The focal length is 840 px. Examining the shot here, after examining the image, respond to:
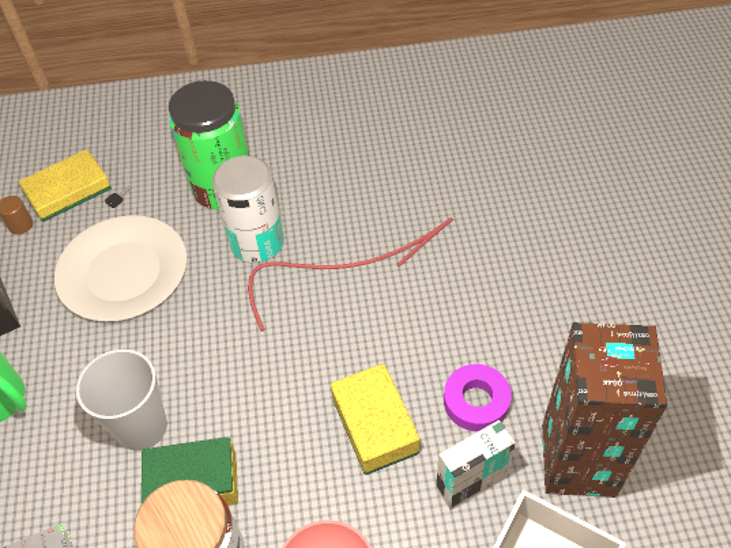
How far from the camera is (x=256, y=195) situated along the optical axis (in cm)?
91.5

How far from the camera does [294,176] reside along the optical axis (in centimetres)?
109.0

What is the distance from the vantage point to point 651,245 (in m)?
1.002

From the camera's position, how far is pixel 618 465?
76.0cm

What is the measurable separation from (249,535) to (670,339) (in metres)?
0.498

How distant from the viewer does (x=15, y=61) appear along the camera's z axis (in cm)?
223.1

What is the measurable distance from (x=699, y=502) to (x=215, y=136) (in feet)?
2.103

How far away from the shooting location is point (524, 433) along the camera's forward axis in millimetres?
866

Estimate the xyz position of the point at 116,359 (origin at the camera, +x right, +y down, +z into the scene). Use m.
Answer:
(-0.247, 0.085, 0.837)

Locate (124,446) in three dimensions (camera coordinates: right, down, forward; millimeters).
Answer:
(-250, 179, 874)

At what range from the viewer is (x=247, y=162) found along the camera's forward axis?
939 mm

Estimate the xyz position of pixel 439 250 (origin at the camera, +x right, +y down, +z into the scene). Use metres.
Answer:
(0.089, -0.028, 1.010)

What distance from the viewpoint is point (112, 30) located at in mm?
2292

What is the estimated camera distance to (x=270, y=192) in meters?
0.933

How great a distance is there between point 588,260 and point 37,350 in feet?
2.110
